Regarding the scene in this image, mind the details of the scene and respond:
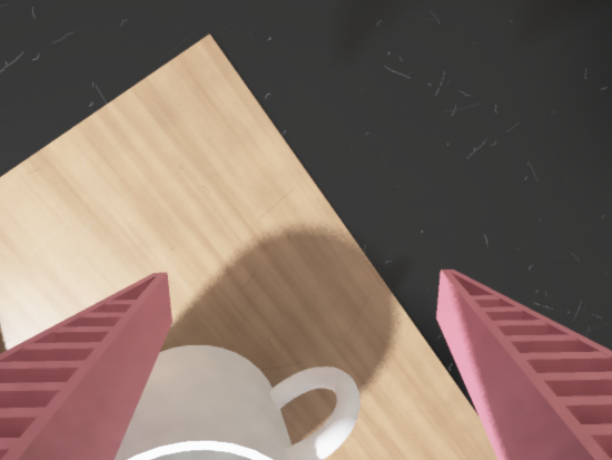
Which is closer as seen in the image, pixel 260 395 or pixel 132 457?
pixel 132 457

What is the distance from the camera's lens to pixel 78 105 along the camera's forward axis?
232 millimetres

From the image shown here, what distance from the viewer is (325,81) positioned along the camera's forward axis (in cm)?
25.4

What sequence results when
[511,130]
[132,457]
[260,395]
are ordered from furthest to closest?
1. [511,130]
2. [260,395]
3. [132,457]

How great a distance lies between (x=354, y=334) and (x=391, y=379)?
1.39 inches

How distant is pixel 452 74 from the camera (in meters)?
0.27

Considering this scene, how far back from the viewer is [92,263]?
0.791 feet

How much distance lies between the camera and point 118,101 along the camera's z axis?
0.23 m

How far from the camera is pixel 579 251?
298mm

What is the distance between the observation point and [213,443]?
6.68 inches

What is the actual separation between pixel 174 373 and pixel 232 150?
0.11 meters

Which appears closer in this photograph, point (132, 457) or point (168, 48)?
point (132, 457)

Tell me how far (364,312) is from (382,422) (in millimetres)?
66

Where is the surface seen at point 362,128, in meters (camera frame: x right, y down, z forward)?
(0.029, -0.053, 0.261)

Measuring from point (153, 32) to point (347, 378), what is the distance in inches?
7.10

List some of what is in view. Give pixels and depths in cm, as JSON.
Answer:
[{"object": "mug", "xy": [223, 418], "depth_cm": 18.7}]

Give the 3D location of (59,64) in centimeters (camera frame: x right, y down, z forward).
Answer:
(-11.0, -7.4, 22.9)

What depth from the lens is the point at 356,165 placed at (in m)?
0.26
